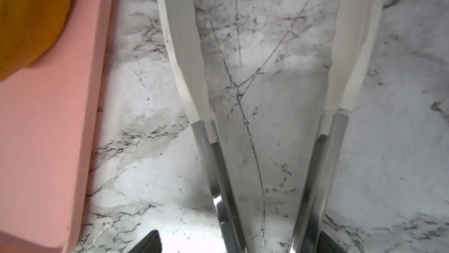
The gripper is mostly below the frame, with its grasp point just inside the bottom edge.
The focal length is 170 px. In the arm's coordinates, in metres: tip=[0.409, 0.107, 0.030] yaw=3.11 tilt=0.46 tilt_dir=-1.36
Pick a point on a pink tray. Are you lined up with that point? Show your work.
Pink tray: pixel (50, 94)
Where the gripper would land: (239, 228)
Gap right in the image ≈ -0.132 m
Gap up in the image ≈ 0.083 m
Image right, in the arm's axes = (cos(yaw), sin(yaw)) = (cos(3.11), sin(3.11)) = (-1.000, 0.032)
Image up, in the arm's axes = (-sin(yaw), cos(yaw)) = (-0.032, -1.000)
Move = gap right * image right + gap up * image up = -0.132 * (-1.000, 0.032) + 0.083 * (-0.032, -1.000) = (0.129, -0.087) m
Goal = tip + move = (0.409, 0.107) + (0.129, -0.087) = (0.538, 0.020) m
Distance to move = sqrt(0.129^2 + (-0.087)^2) = 0.156 m
Lined up (within 0.02 m)? 0.156 >= 0.02, so no
